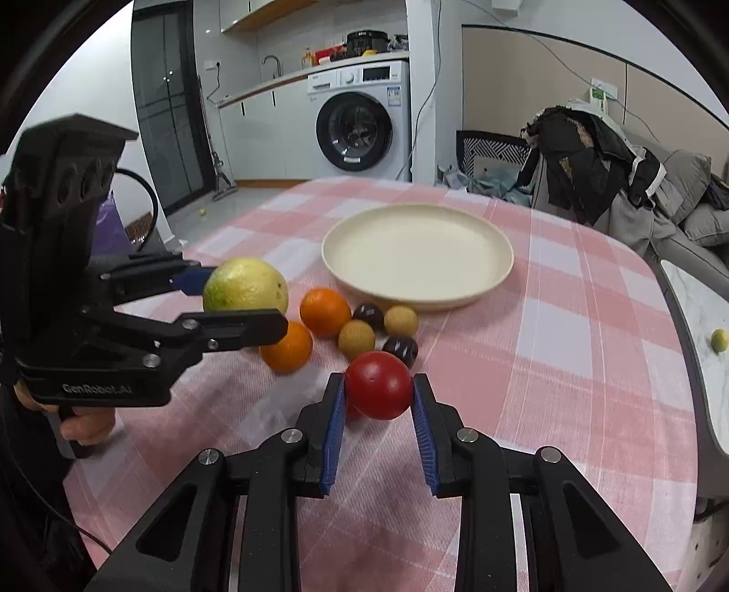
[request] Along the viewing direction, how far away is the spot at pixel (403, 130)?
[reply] 142.0 centimeters
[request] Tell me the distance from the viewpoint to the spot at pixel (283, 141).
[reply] 199.7 centimeters
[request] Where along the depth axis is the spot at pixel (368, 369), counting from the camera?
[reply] 11.9 centimeters
